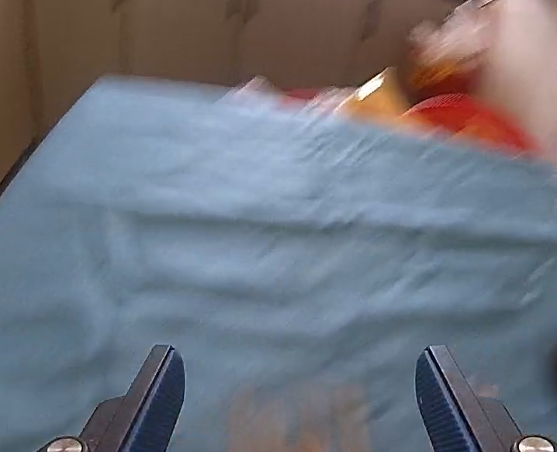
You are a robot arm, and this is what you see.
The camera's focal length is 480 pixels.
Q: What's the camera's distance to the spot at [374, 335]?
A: roughly 32.7 cm
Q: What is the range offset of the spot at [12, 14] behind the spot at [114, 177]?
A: roughly 81.0 cm
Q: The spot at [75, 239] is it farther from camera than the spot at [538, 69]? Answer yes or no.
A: no
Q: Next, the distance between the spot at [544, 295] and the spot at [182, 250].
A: roughly 32.0 cm
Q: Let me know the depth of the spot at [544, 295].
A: roughly 38.3 cm
